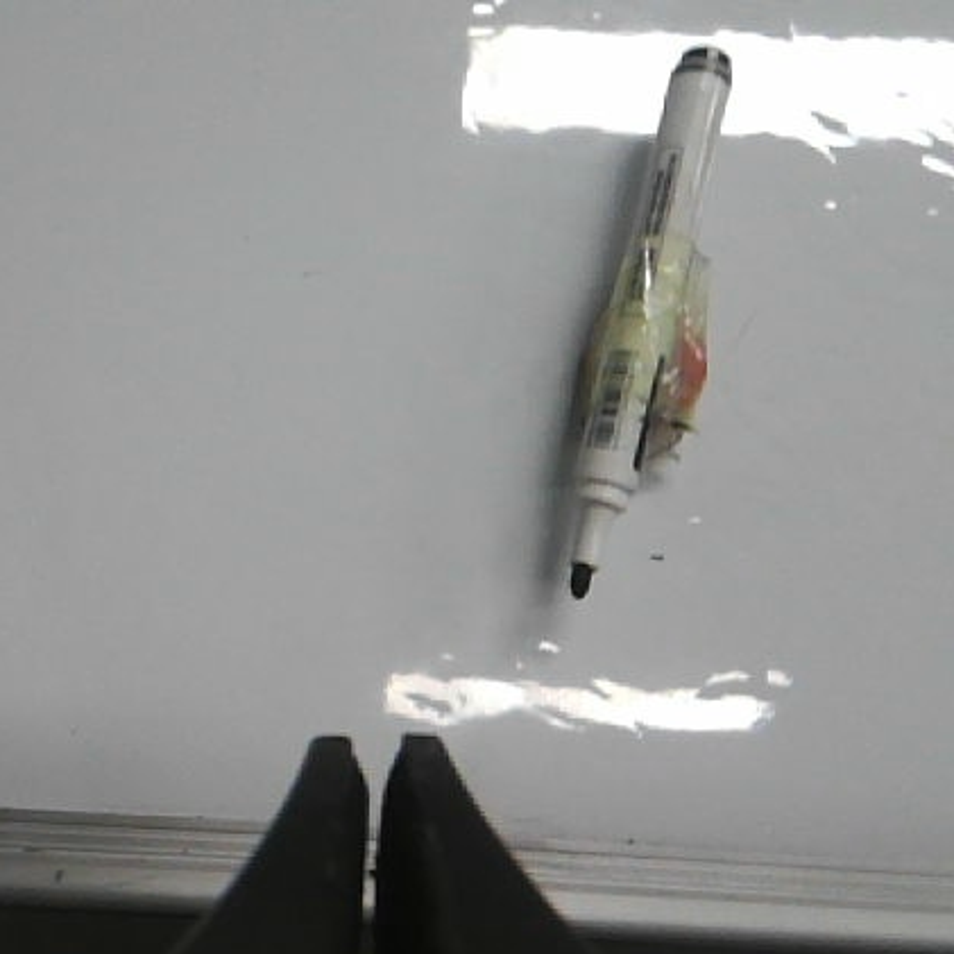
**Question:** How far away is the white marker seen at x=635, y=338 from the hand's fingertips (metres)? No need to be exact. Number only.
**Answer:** 0.17

